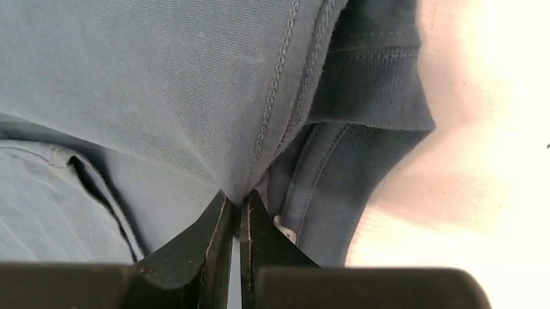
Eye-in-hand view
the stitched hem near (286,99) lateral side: right
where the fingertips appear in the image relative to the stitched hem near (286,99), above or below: below
